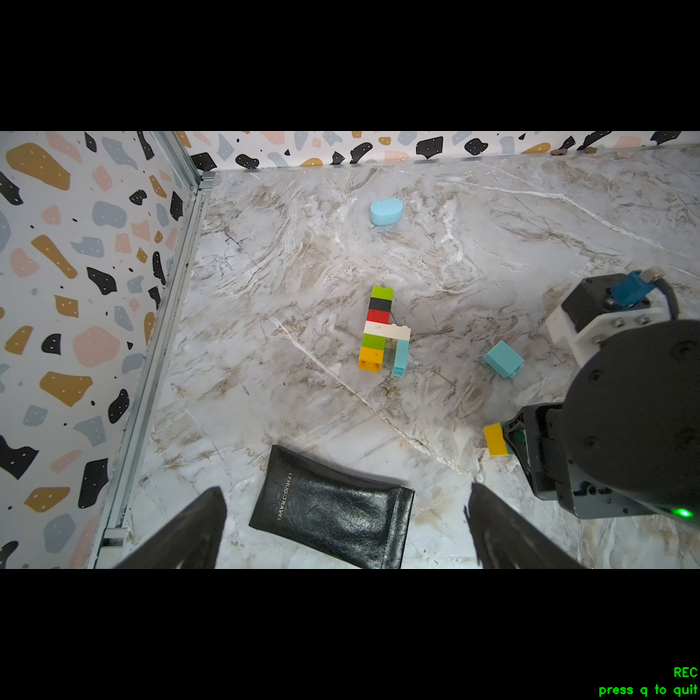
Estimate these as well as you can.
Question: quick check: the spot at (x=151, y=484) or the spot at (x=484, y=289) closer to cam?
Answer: the spot at (x=151, y=484)

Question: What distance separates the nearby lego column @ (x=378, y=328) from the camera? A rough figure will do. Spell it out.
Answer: thirty-five centimetres

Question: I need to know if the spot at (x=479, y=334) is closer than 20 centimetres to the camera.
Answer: no

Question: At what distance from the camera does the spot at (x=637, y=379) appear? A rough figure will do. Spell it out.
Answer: nine centimetres

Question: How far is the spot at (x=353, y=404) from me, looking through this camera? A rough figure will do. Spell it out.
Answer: thirty-four centimetres

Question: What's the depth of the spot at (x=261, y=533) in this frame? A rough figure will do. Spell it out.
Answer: twenty-nine centimetres

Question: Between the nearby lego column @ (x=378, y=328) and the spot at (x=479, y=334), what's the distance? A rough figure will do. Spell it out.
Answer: sixteen centimetres

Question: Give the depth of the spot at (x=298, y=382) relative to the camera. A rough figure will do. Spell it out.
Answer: thirty-six centimetres

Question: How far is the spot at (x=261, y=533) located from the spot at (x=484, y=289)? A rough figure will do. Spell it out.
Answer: forty-six centimetres

